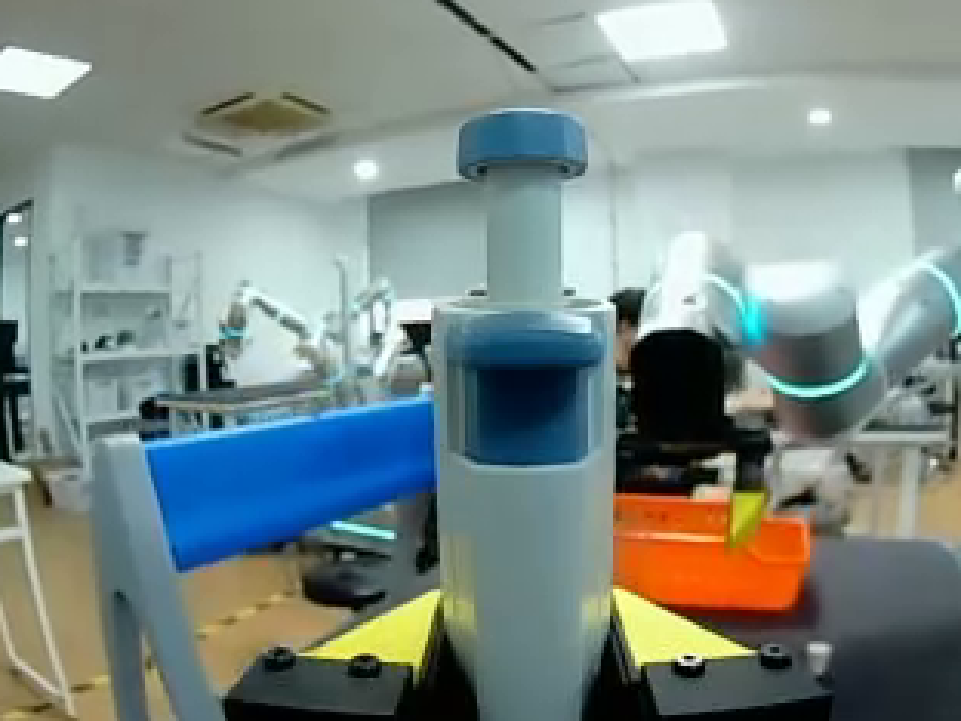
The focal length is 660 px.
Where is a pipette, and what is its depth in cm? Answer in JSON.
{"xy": [522, 568], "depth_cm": 9.0}
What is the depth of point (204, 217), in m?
5.001
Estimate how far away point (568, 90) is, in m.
4.051
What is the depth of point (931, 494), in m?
3.426
